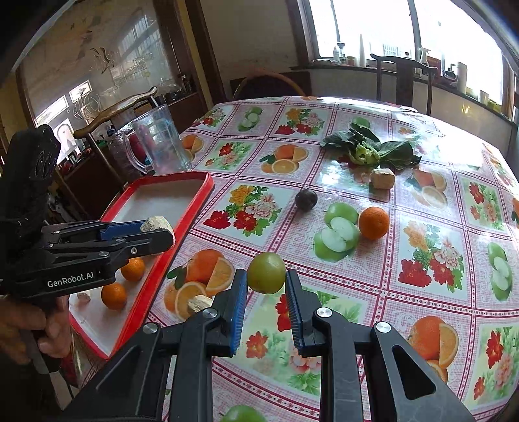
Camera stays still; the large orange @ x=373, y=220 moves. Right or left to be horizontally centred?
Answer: left
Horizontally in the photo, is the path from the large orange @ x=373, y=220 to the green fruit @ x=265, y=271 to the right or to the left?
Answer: left
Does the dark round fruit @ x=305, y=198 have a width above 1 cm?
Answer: yes
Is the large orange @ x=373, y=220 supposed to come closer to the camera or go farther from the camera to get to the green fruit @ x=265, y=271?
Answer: closer
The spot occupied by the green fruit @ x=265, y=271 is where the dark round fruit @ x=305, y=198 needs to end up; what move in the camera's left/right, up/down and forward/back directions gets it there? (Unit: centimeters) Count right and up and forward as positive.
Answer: -4.8, -5.9, -11.4
